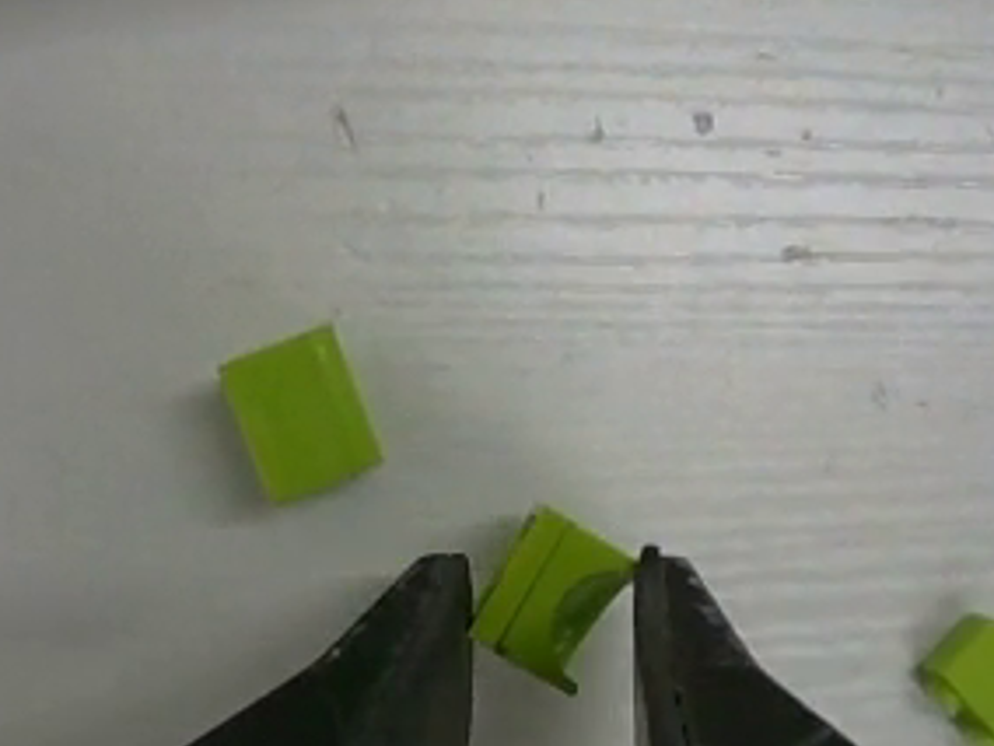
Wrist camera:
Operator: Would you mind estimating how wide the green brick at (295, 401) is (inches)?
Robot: 0.5
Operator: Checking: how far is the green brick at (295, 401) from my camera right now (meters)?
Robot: 0.145
